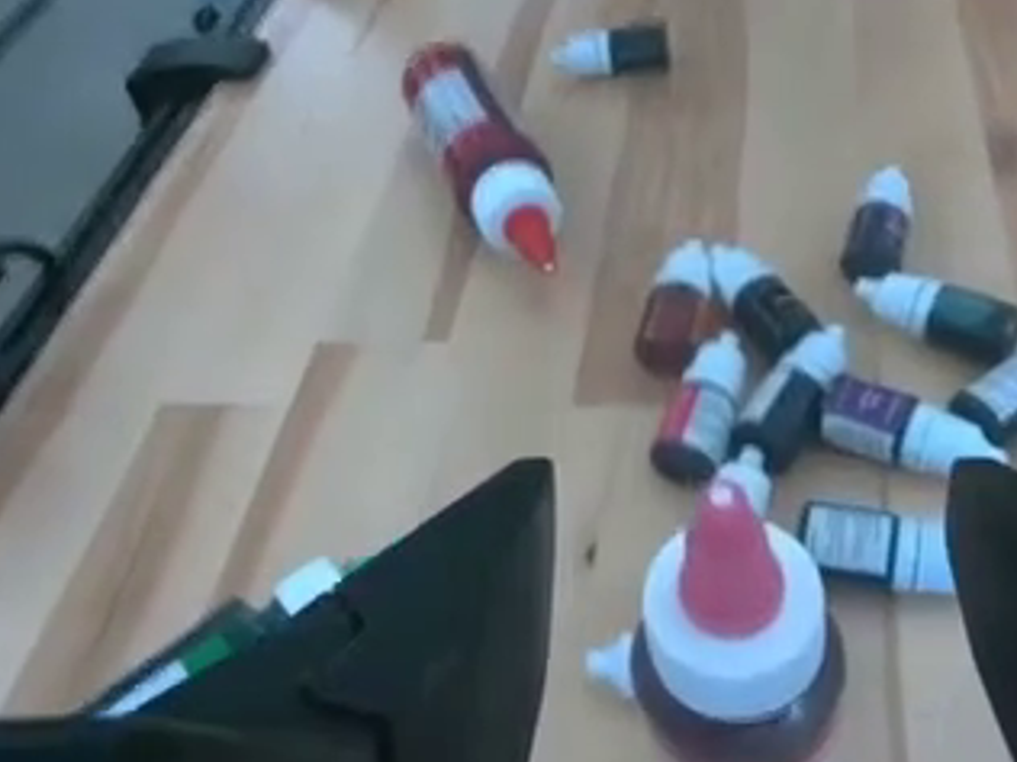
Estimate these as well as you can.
[request] Moving sideways, through which edge could the red cap near (732, 580) leave the frame only after the longer trip: left or right?
1) right
2) left
[reply] 2
[request] Should the camera swing left or right to bring the red cap near (732, 580) toward the centre of the view?
1) left
2) right
[reply] 2
[request] Cropping in from just one edge, from which edge, top or bottom, would the red cap near (732, 580) survive longer than the small red-capped food coloring bottle near (490, 155)?
1) top
2) bottom
[reply] 1
[request] Would the red cap near (732, 580) need a longer hook than the small red-capped food coloring bottle near (490, 155) to pull it in to the camera?
1) yes
2) no
[reply] 2
